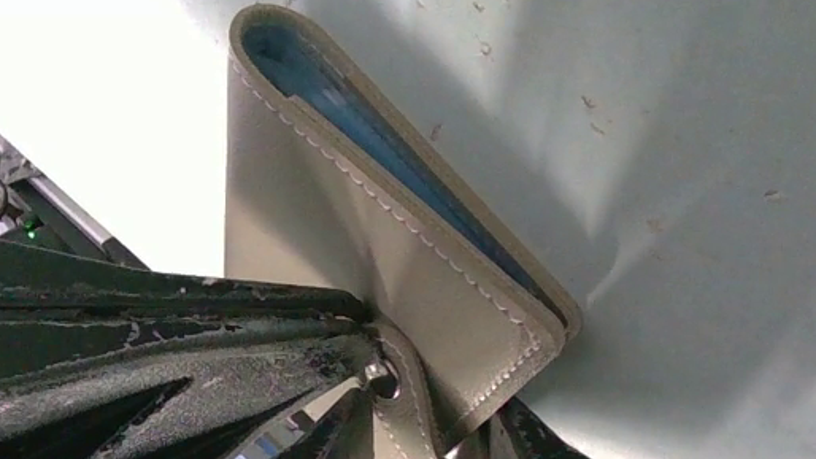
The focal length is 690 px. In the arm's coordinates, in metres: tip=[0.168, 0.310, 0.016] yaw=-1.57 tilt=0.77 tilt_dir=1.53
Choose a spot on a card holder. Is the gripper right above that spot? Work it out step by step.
Card holder: pixel (361, 219)
Going straight down, the gripper lands at: (431, 400)
Gap right in the image ≈ -0.013 m
Gap up in the image ≈ 0.046 m
Image right, in the arm's axes = (cos(yaw), sin(yaw)) = (cos(-1.57), sin(-1.57)) = (0.001, -1.000)
Image up, in the arm's axes = (-sin(yaw), cos(yaw)) = (1.000, 0.001)
Move = gap right × image right + gap up × image up = -0.013 × (0.001, -1.000) + 0.046 × (1.000, 0.001) = (0.046, 0.013) m
Goal = tip + move = (0.168, 0.310) + (0.046, 0.013) = (0.214, 0.323) m
Length of the move = √(0.046² + 0.013²) = 0.048 m
Lined up (within 0.02 m)? 0.048 ≥ 0.02, so no
